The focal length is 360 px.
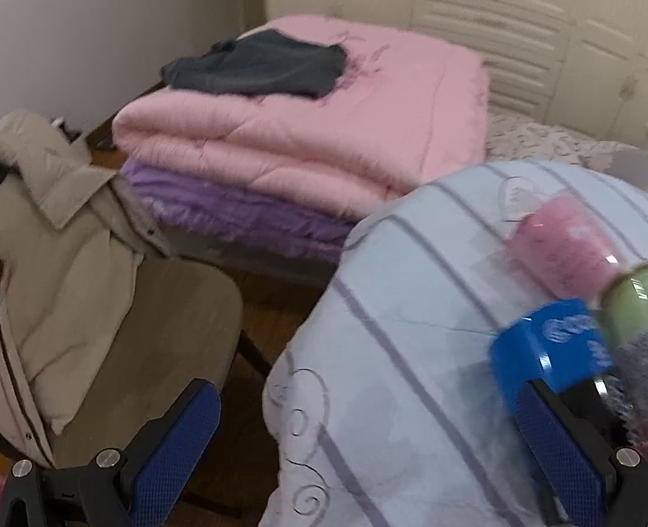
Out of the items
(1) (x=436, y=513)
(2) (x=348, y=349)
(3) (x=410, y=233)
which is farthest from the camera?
(3) (x=410, y=233)

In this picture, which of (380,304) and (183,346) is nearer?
(380,304)

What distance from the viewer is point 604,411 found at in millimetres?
110

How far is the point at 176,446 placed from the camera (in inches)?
3.15

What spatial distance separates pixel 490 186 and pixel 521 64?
1631 mm

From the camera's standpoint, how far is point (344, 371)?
197 mm

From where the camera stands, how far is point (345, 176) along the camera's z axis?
2.341 feet

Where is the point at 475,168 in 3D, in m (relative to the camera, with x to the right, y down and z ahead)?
(0.145, -0.094, 0.317)

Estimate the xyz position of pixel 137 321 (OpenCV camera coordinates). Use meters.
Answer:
(-0.332, 0.098, 0.567)

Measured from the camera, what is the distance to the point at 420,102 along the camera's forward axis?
0.790 metres

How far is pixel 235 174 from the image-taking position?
78.2 centimetres

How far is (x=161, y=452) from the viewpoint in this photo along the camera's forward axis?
0.238ft

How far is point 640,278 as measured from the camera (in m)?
0.158

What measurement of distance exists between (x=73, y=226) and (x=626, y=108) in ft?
7.333

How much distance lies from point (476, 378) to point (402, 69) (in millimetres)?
949

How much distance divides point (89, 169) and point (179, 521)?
84.0 cm

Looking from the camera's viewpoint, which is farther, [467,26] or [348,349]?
[467,26]

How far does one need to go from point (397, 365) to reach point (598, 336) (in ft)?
0.370

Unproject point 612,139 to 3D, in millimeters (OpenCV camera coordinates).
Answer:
(1533, -711, 1387)

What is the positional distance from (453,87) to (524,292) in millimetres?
873

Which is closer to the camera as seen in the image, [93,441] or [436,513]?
[436,513]

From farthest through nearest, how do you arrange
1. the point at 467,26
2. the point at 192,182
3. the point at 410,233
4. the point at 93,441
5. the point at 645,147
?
1. the point at 467,26
2. the point at 645,147
3. the point at 192,182
4. the point at 93,441
5. the point at 410,233

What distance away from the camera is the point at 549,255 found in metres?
0.189
